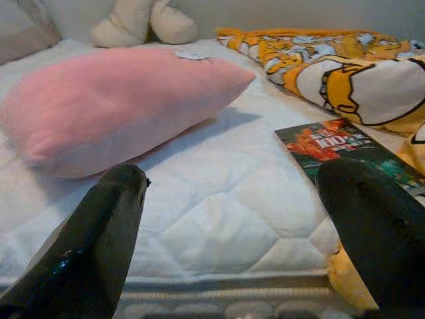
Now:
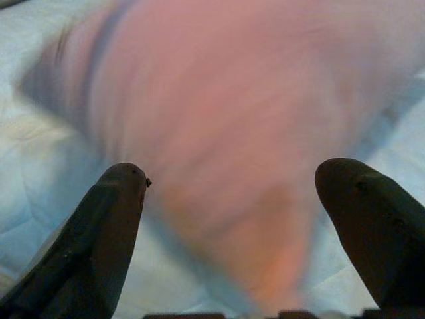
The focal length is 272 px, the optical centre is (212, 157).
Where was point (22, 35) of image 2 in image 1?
out of view
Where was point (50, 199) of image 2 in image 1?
[10, 213]
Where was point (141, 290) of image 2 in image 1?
hidden
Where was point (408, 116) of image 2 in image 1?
[233, 127]
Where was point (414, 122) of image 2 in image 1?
[236, 129]
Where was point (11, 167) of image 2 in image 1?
out of view
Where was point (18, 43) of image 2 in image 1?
out of view
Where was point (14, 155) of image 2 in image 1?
out of view
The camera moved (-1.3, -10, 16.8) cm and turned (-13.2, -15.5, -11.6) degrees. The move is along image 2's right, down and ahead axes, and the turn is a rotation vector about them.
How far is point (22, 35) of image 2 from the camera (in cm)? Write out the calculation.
In image 1: out of view, so can't triangulate
Depth ≈ 48.5 cm
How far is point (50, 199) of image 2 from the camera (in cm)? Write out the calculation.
In image 1: (10, 213)
Lens distortion: small
Corrected for the turn = (10, 213) rotated by (13.2, 15.5, 11.6) degrees = (107, 117)
Shift in y = 117 - 199 = -82 px
Pixels from centre = 117 - 157 = -40 px
Depth = (focal length × move down - pixels from centre × move ahead) / shift = (272 × (-10) - (-40) × 16.8) / (-82) = (-2720 - (-672)) / (-82) = -2048 / (-82) = 25.0 cm
